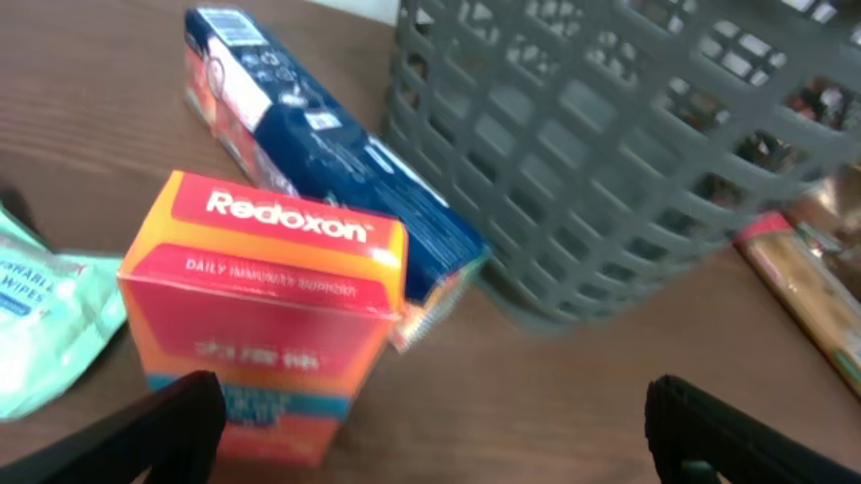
I'm aiming for the orange Redoxon box seen at (261, 270): left or right from here?
left
how far is the teal packet seen at (61, 300) in front of gripper along the direction its pointing
8.6 centimeters
which way to nudge the arm for the teal packet seen at (61, 300), left or right
left
Depth of the orange Redoxon box seen at (261, 270) from the viewer?
11.0 centimeters
